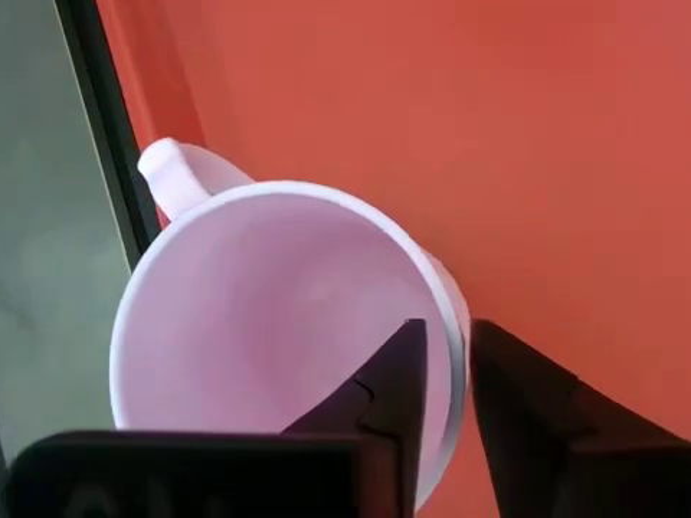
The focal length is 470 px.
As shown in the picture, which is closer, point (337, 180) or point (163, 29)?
point (337, 180)

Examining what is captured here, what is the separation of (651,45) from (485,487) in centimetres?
18.2

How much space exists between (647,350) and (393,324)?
0.093 meters

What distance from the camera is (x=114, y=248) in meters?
0.240

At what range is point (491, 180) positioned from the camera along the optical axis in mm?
184

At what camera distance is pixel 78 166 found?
252 mm

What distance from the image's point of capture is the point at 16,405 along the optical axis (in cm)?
25.2

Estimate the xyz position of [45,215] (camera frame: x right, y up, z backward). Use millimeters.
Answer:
(-155, 23, -256)

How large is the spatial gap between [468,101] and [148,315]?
0.145 metres

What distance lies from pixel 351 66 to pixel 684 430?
195 mm

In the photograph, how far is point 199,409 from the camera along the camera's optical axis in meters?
0.133

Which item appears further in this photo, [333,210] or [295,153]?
[295,153]

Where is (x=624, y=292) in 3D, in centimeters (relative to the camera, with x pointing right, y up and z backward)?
(10.4, -1.3, -16.4)

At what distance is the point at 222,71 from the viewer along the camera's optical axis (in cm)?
22.7

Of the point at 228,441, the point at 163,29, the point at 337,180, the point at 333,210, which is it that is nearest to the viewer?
the point at 228,441

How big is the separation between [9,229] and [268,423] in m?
0.205

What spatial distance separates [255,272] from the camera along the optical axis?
0.144 m

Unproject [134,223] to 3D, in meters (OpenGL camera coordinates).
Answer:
(-0.099, 0.017, -0.229)

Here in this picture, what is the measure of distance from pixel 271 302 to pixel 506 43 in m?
0.141

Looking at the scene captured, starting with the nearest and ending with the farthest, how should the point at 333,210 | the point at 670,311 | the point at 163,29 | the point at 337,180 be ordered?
the point at 333,210, the point at 670,311, the point at 337,180, the point at 163,29

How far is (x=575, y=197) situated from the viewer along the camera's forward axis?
173 mm

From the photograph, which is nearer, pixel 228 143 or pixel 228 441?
pixel 228 441

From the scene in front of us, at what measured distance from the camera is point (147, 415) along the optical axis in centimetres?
12.1
